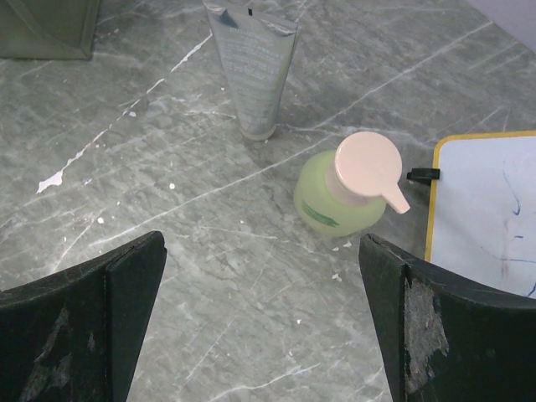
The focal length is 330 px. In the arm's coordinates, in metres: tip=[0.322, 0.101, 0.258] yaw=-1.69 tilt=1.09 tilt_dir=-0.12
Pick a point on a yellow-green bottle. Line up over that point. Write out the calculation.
Yellow-green bottle: at (347, 184)
Spot straight below the gripper: (268, 256)
Gap right in the image ≈ 0.053 m
Gap up in the image ≈ 0.042 m
Image right, in the arm's axes = (cos(yaw), sin(yaw)) = (cos(-1.69), sin(-1.69)) = (-0.119, -0.993)
Image up, in the arm's axes = (-sin(yaw), cos(yaw)) = (0.993, -0.119)
Move = gap right × image right + gap up × image up = 0.053 × (-0.119, -0.993) + 0.042 × (0.993, -0.119) = (0.035, -0.058) m
Goal = tip + move = (0.322, 0.101) + (0.035, -0.058) = (0.357, 0.043) m
Length of the move = √(0.035² + (-0.058)²) = 0.068 m
Already lined up (within 0.02 m)? 0.068 ≥ 0.02, so no
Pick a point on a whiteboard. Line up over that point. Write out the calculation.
Whiteboard: at (481, 239)
Spot straight below the gripper: (268, 256)
Gap right in the image ≈ 0.228 m
Gap up in the image ≈ 0.017 m
Image right, in the arm's axes = (cos(yaw), sin(yaw)) = (cos(-1.69), sin(-1.69)) = (-0.119, -0.993)
Image up, in the arm's axes = (-sin(yaw), cos(yaw)) = (0.993, -0.119)
Move = gap right × image right + gap up × image up = 0.228 × (-0.119, -0.993) + 0.017 × (0.993, -0.119) = (-0.010, -0.228) m
Goal = tip + move = (0.322, 0.101) + (-0.010, -0.228) = (0.312, -0.127) m
Length of the move = √((-0.010)² + (-0.228)²) = 0.228 m
Already lined up (within 0.02 m)? 0.228 ≥ 0.02, so no
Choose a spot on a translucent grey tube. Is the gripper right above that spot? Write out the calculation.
Translucent grey tube: at (255, 42)
Spot straight below the gripper: (268, 256)
Gap right in the image ≈ -0.012 m
Gap up in the image ≈ 0.161 m
Image right, in the arm's axes = (cos(yaw), sin(yaw)) = (cos(-1.69), sin(-1.69)) = (-0.119, -0.993)
Image up, in the arm's axes = (-sin(yaw), cos(yaw)) = (0.993, -0.119)
Move = gap right × image right + gap up × image up = -0.012 × (-0.119, -0.993) + 0.161 × (0.993, -0.119) = (0.161, -0.007) m
Goal = tip + move = (0.322, 0.101) + (0.161, -0.007) = (0.483, 0.094) m
Length of the move = √(0.161² + (-0.007)²) = 0.161 m
Lined up (within 0.02 m)? 0.161 ≥ 0.02, so no
